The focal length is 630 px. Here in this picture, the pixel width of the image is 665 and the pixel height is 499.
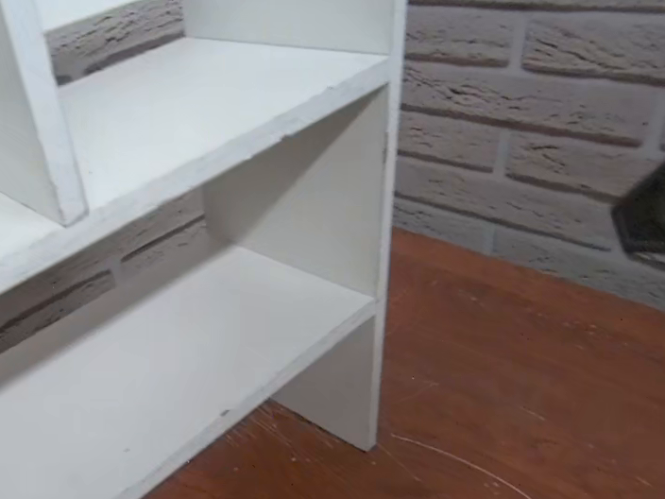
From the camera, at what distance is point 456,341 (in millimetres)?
565

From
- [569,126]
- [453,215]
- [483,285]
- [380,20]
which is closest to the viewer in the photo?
[380,20]

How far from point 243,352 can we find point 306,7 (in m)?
0.174

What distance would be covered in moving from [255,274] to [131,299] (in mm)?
84

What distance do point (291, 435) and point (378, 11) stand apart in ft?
0.883

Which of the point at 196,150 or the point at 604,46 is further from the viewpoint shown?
the point at 604,46

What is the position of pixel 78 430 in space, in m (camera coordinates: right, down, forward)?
(-0.131, 0.087, 0.303)

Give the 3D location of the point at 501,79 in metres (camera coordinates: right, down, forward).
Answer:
(0.155, -0.150, 0.740)

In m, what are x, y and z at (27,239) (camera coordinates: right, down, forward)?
(-0.102, -0.004, 0.199)

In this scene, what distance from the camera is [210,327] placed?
0.378m

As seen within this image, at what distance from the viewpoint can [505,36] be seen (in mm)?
722

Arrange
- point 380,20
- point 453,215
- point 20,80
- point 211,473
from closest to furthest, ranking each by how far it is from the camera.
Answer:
point 20,80, point 380,20, point 211,473, point 453,215

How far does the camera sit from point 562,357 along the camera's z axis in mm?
550

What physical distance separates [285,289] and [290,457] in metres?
0.121

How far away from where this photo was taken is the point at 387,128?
36.3 centimetres

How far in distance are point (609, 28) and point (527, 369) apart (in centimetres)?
29.5

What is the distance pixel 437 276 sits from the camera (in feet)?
2.136

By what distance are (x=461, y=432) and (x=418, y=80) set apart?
43.7cm

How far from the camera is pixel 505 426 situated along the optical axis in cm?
48.4

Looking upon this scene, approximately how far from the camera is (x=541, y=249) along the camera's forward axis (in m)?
0.747

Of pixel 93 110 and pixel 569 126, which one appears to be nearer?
pixel 93 110

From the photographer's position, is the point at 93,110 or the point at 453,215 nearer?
the point at 93,110

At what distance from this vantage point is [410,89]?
0.810 meters
